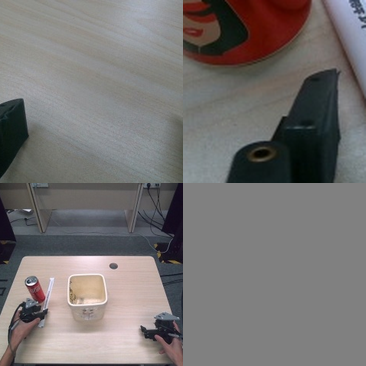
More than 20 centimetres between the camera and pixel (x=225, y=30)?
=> no
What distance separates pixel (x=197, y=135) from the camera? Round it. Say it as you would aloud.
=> twelve centimetres
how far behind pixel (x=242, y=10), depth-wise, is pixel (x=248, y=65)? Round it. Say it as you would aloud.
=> three centimetres
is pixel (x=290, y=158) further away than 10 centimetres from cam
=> no
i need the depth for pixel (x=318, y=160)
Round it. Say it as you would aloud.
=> seven centimetres
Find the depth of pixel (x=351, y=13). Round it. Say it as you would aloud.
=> twelve centimetres
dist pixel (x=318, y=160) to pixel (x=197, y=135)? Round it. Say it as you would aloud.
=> six centimetres
